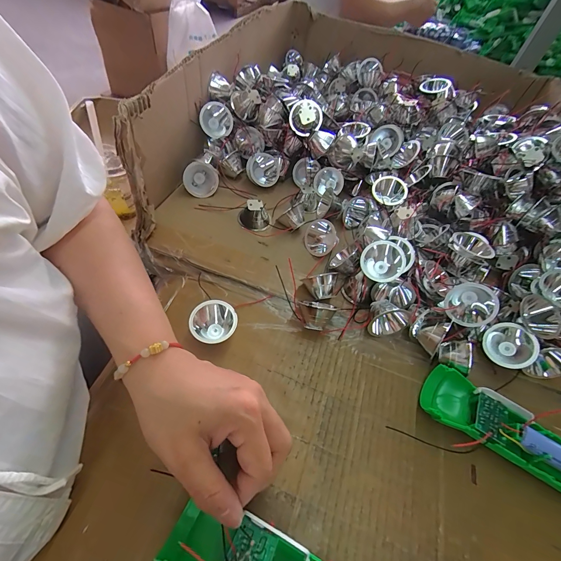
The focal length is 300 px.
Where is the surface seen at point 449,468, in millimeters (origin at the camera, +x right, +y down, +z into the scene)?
(137, 152, 243)

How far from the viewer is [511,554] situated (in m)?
0.21

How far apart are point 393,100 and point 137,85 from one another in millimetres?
1186

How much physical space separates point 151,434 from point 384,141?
449 millimetres

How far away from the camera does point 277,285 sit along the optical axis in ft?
1.08

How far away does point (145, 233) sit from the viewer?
13.08 inches

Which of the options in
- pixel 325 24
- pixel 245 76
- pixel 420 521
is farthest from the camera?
pixel 325 24

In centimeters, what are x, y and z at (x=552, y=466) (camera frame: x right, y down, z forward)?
(21.1, 14.4, 23.2)

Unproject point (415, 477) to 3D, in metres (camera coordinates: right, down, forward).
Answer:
(0.108, 0.157, 0.238)

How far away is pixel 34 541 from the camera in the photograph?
0.581ft

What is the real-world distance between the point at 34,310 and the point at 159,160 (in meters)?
0.22

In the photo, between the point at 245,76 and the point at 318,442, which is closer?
the point at 318,442

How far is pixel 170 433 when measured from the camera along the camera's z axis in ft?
0.58

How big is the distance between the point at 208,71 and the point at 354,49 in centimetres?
32.5

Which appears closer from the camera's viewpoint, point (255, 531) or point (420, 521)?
point (255, 531)

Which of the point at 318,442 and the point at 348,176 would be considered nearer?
the point at 318,442

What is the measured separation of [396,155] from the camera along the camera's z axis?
0.41 metres

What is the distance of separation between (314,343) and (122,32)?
1406 millimetres

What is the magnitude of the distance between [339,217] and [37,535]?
393 millimetres

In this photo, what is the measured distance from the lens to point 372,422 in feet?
0.86

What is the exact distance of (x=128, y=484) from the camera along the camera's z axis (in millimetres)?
219

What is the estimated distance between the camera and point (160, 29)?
1.09 metres

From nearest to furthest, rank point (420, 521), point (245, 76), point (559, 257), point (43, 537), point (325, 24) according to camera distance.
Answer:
1. point (43, 537)
2. point (420, 521)
3. point (559, 257)
4. point (245, 76)
5. point (325, 24)
